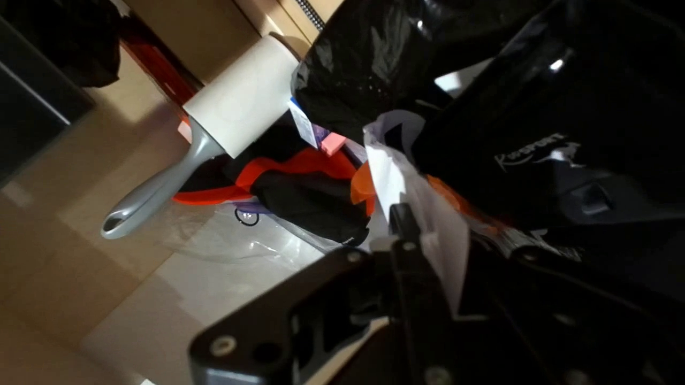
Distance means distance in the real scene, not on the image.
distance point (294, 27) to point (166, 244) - 37.8 cm
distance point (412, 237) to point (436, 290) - 4.5 cm
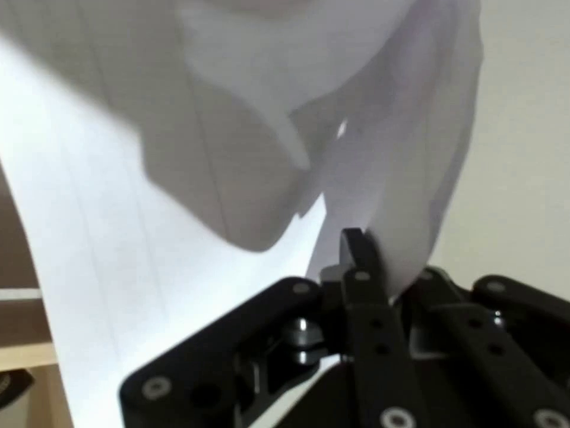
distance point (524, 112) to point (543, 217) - 25.5 cm
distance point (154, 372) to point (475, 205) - 116.4 cm
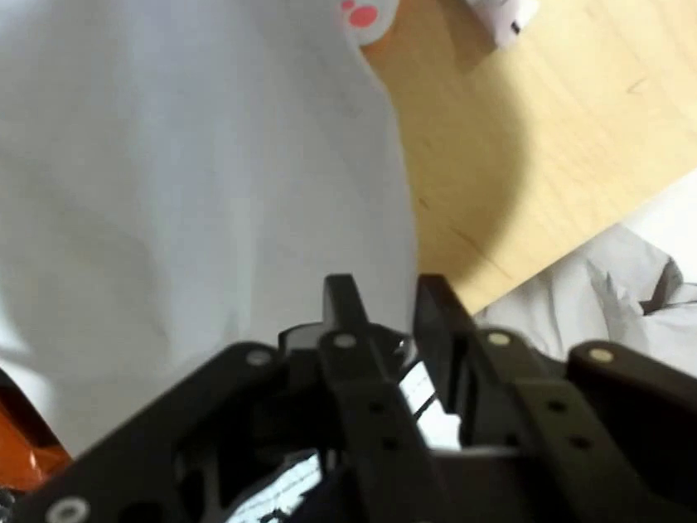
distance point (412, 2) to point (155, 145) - 12.3 cm
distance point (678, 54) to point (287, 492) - 30.7 cm
